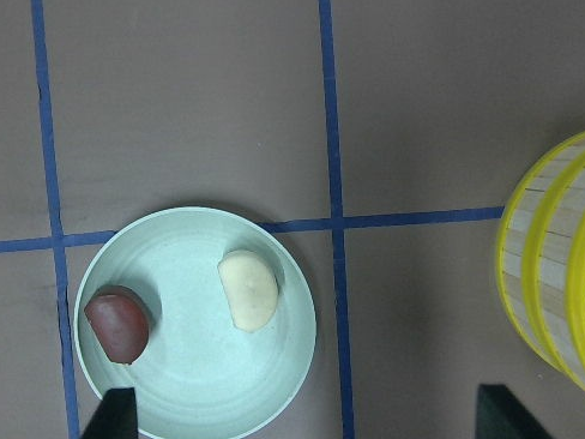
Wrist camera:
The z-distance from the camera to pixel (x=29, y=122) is 46.6 cm.
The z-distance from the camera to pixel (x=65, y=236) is 47.5 cm.
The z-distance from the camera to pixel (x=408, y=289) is 48.6 cm.
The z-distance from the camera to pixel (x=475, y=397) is 49.6 cm.
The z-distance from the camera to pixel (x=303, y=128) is 47.2 cm.
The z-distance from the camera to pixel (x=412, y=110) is 47.3 cm.
